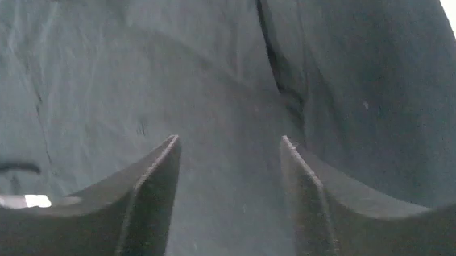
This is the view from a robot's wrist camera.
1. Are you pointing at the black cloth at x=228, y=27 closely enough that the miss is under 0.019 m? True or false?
true
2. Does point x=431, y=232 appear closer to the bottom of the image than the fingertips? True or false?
true
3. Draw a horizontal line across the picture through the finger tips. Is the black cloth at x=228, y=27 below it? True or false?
false
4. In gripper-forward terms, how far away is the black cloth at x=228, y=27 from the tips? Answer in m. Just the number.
0.099
